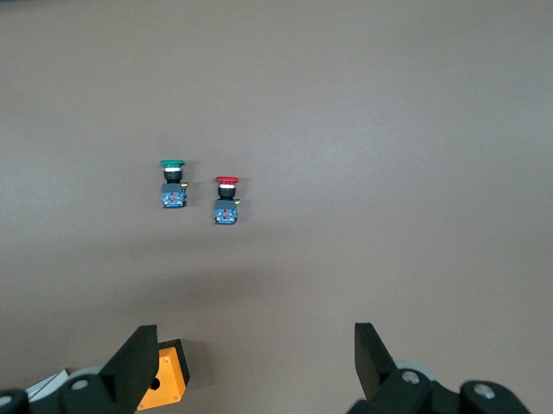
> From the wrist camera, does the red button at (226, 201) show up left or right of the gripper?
Left.
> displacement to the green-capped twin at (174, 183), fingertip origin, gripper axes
Left by 6.2 inches, up by 2.2 inches, forward by 15.6 inches.
